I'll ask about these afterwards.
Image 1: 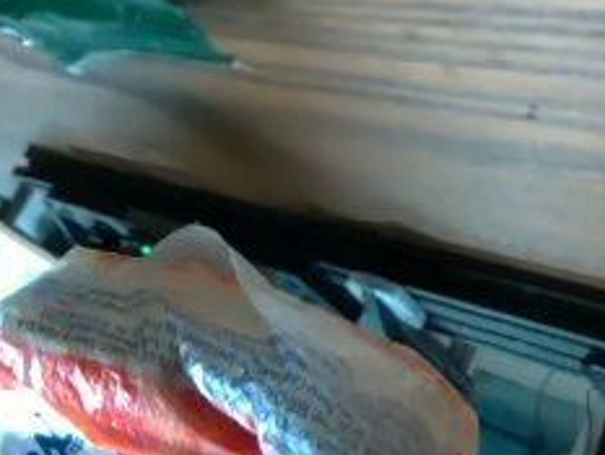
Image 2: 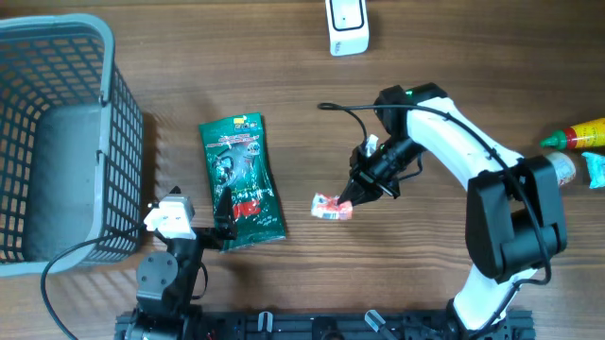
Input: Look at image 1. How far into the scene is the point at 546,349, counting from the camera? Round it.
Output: 33 cm, roughly.
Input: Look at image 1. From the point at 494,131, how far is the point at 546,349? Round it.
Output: Around 13 cm, point to point.
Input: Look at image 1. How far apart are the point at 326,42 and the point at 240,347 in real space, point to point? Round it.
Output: That's roughly 14 cm.
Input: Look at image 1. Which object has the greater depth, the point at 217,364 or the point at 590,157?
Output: The point at 590,157 lies farther out.
